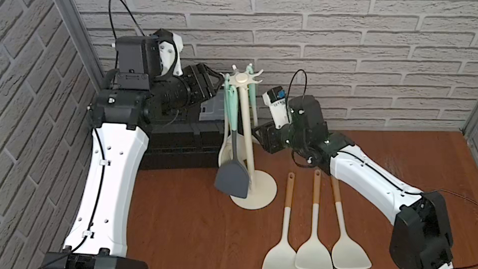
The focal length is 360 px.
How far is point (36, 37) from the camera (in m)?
0.83
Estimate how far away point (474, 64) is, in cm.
107.9
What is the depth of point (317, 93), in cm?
114.2
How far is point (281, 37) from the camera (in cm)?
101.6
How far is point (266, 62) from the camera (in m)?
1.07
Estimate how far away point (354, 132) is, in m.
1.24
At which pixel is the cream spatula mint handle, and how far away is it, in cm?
(252, 89), 83.0 cm
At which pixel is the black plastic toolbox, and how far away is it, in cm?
(180, 145), 102.6 cm
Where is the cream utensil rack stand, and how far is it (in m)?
(262, 191), 1.066 m
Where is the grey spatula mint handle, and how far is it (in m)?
(232, 178), 0.916 m
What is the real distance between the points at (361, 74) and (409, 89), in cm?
17.3
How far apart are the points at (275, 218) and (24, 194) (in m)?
0.60
